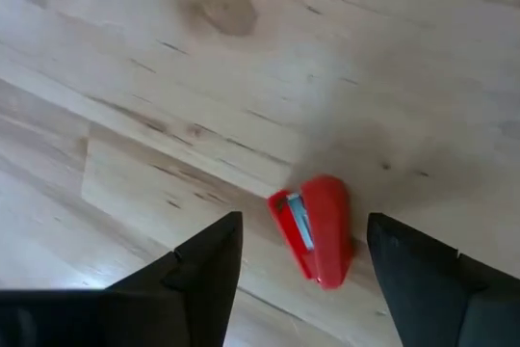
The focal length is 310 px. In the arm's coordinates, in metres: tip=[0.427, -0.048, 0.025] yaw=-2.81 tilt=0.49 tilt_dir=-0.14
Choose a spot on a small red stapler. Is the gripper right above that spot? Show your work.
Small red stapler: pixel (313, 231)
Where the gripper would land: (313, 230)
Offset right in the image ~ 0.001 m
Offset up in the image ~ 0.001 m
Image right, in the arm's axes = (cos(yaw), sin(yaw)) = (cos(-2.81), sin(-2.81)) = (-0.946, -0.326)
Image up, in the arm's axes = (-sin(yaw), cos(yaw)) = (0.326, -0.946)
Move = offset right * image right + offset up * image up = 0.001 * (-0.946, -0.326) + 0.001 * (0.326, -0.946) = (-0.001, -0.001) m
Target = tip + move = (0.427, -0.048) + (-0.001, -0.001) = (0.426, -0.049) m
Distance to move = sqrt((-0.001)**2 + (-0.001)**2) = 0.001 m
Lined up (within 0.02 m)? 0.001 < 0.02, so yes
